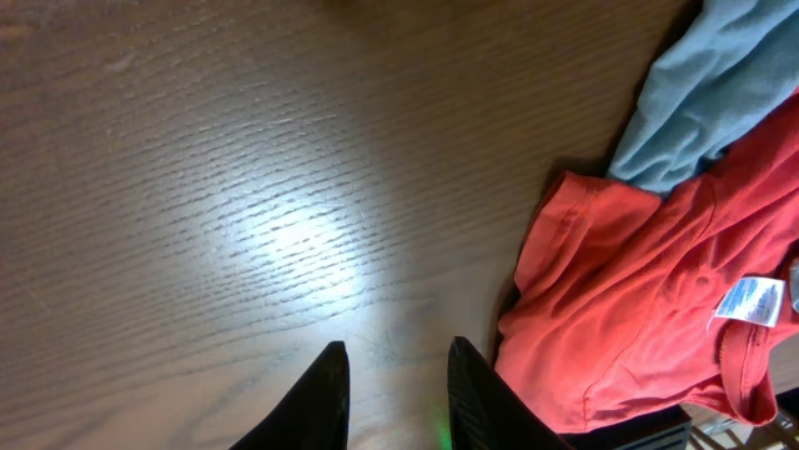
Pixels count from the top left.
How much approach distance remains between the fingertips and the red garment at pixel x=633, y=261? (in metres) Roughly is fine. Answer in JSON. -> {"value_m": 0.11}
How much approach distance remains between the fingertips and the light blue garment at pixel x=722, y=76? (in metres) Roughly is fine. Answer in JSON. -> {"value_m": 0.13}
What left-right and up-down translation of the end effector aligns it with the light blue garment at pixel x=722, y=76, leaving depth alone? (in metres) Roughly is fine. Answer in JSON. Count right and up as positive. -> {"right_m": 0.16, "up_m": 0.06}
